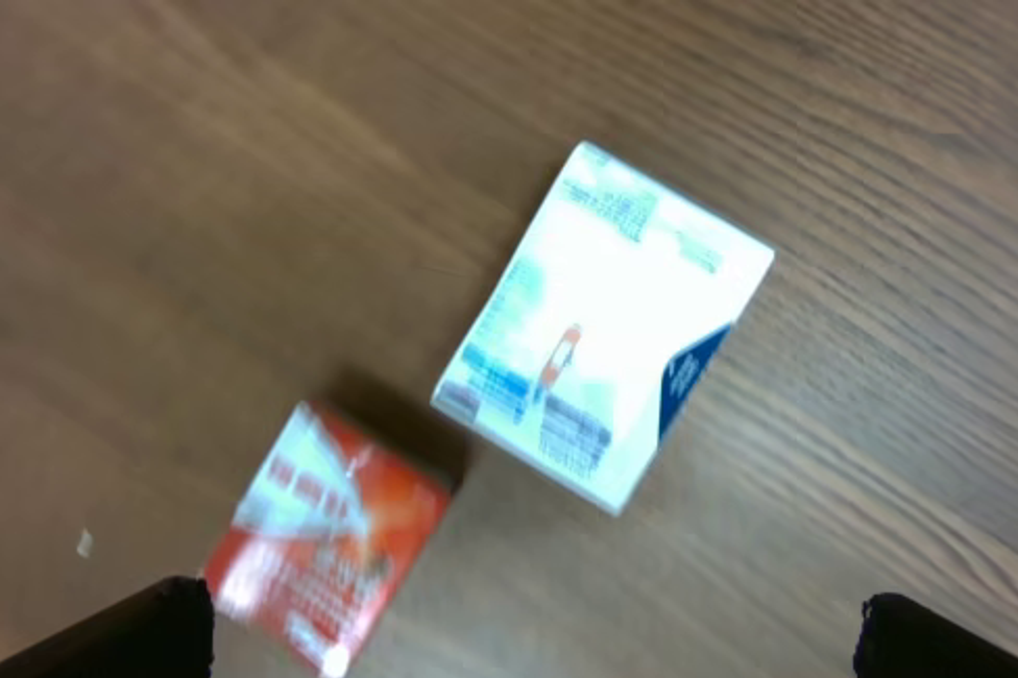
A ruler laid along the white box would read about 11 cm.
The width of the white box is 8 cm.
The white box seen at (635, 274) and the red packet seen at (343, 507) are 14 cm apart.
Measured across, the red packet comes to 7 cm.
